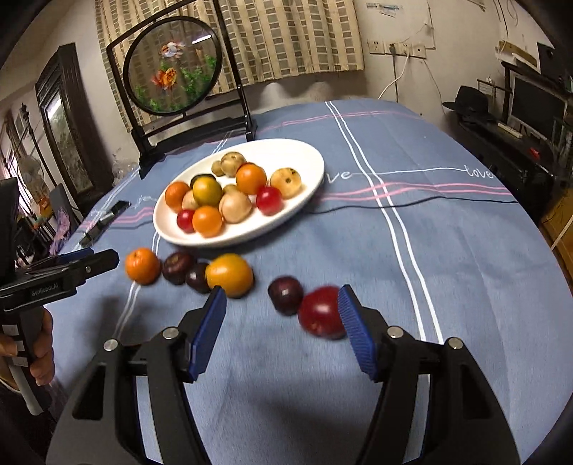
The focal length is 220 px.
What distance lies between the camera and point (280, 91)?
98.3cm

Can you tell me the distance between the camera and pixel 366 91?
922 millimetres

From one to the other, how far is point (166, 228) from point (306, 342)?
225 mm

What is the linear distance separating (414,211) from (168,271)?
274mm

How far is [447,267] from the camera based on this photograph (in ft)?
0.522

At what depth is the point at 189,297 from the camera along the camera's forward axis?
0.203 metres

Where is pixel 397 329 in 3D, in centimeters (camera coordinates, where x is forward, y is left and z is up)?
(7.0, -4.3, -3.6)

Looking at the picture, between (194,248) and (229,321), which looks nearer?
(229,321)

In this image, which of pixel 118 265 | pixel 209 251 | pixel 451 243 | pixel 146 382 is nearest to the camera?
pixel 146 382

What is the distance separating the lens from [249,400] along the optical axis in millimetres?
124

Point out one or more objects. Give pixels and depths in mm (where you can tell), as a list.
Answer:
- black stand (172, 72): 405 mm
- black cable (438, 197)
- red fruit (321, 312): 136 mm
- white plate (308, 172): 294 mm
- yellow-orange fruit (229, 274): 177 mm

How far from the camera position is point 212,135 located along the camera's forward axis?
1.773 feet

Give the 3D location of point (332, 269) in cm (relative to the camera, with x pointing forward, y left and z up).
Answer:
(19.1, -4.4, -3.2)

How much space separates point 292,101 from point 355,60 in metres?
0.413

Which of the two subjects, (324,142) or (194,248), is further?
(324,142)

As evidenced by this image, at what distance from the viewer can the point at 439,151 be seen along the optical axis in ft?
0.941

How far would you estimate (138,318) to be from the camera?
0.632 feet

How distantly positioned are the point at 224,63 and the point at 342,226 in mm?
998
